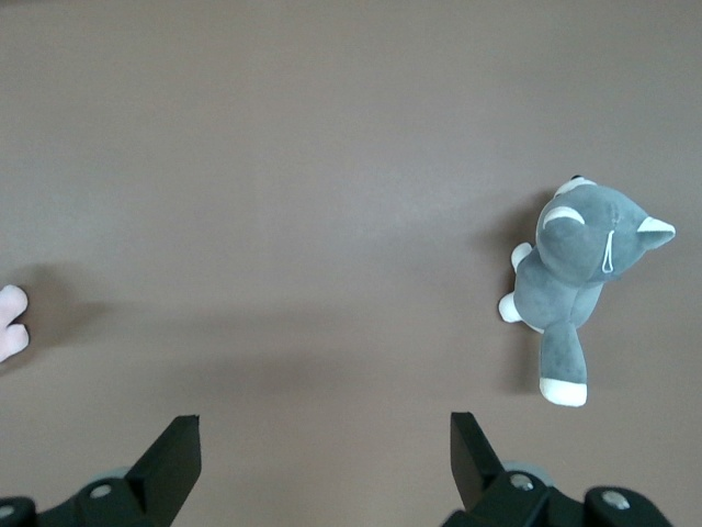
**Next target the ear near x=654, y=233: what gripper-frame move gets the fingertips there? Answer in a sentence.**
Seen from the gripper's frame, the fingertips reach the ear near x=654, y=233 by moving 33.5 centimetres to the right, 6.0 centimetres up and 29.2 centimetres forward.

